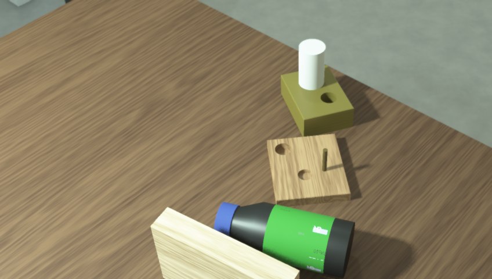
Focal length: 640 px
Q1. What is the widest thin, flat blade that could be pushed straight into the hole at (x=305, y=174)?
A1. 13 mm

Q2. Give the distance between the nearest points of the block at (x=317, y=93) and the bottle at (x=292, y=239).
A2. 110 mm

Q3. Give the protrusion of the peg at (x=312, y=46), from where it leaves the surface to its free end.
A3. 43 mm

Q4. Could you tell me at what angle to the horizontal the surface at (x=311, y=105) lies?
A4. 0 deg

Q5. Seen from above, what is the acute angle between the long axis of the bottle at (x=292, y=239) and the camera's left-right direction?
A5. 18 deg

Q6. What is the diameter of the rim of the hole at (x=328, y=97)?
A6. 16 mm

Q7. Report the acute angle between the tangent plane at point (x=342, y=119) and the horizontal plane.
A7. 90 deg

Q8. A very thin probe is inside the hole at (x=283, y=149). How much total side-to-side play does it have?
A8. 15 mm

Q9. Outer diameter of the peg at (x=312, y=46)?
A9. 25 mm

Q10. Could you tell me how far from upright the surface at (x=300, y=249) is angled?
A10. 32 deg

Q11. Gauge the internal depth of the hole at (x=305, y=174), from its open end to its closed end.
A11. 4 mm

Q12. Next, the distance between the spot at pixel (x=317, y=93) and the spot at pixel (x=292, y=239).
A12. 189 mm

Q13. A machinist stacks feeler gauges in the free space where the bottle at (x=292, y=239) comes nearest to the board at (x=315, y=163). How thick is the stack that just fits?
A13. 22 mm

